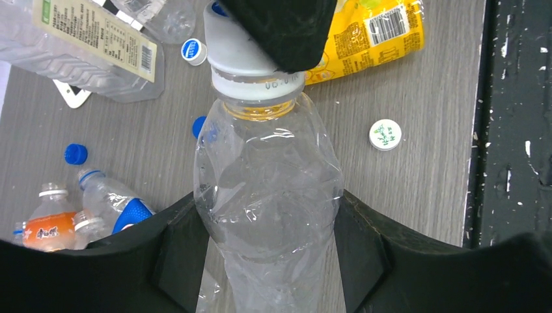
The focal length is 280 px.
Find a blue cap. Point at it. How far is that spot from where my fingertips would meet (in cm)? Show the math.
Where the fingertips would meet: pixel (269, 192), depth ~ 14.9 cm
Blue cap: pixel (75, 151), depth ~ 40.1 cm
Ahead = object depth - fingertip depth = 40.1 - 14.9 = 25.2 cm
Right of the fingertips ~ -28.5 cm
Down from the fingertips ~ -2.6 cm
Straight-line distance = sqrt(ahead**2 + right**2 + down**2) = sqrt(25.2**2 + (-28.5)**2 + (-2.6)**2) = 38.1 cm
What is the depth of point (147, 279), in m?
0.07
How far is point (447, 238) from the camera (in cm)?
25.6
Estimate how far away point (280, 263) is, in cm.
12.2
